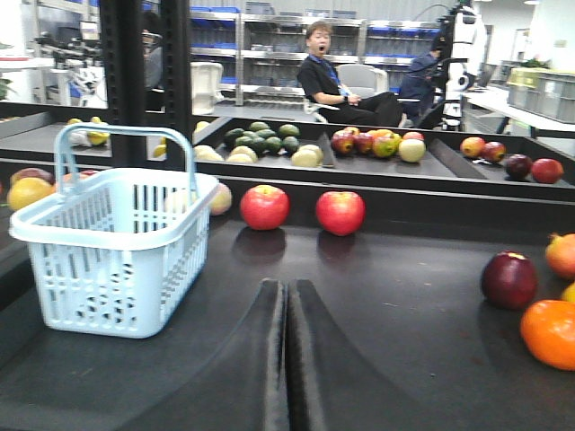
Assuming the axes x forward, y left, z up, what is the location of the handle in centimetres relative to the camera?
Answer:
(59.1, 29.3, 7.0)
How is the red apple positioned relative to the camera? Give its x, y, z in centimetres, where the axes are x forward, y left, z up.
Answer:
(87.2, -10.7, -1.7)
